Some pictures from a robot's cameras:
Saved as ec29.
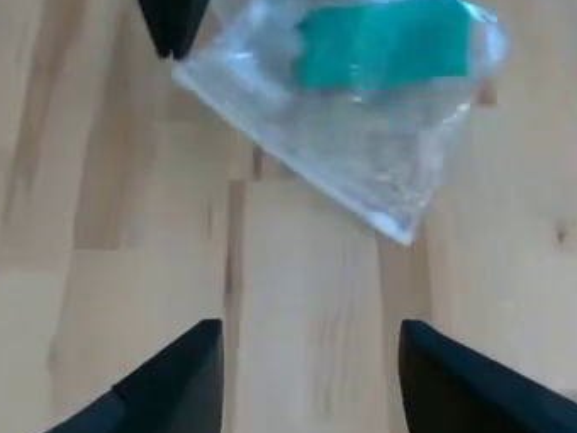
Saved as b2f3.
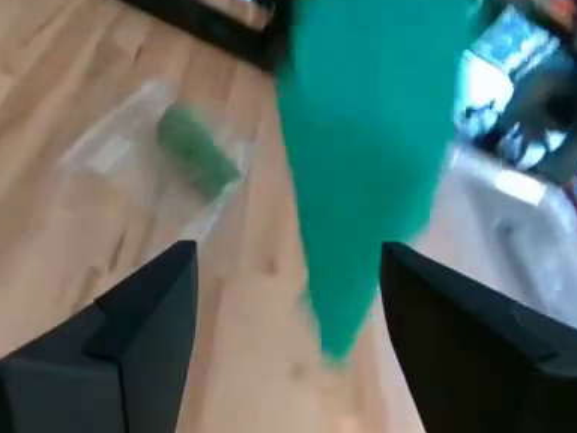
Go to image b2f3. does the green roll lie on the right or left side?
Left.
